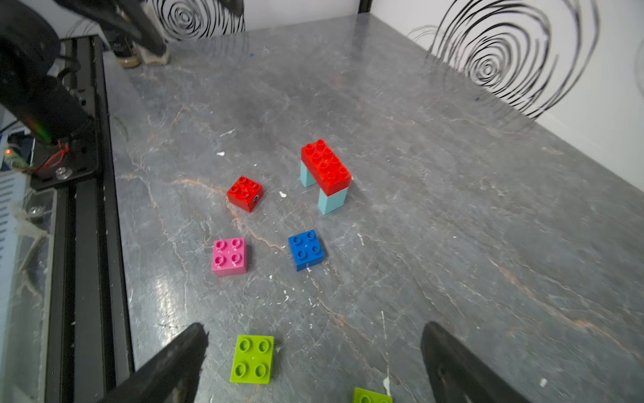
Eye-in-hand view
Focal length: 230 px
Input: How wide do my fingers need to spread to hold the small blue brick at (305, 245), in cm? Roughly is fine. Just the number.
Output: 3
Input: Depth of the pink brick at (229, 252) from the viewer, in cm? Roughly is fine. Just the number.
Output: 24
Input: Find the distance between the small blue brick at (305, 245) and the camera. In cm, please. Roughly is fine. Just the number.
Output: 25
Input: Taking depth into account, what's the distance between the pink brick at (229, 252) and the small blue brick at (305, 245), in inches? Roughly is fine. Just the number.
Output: 3
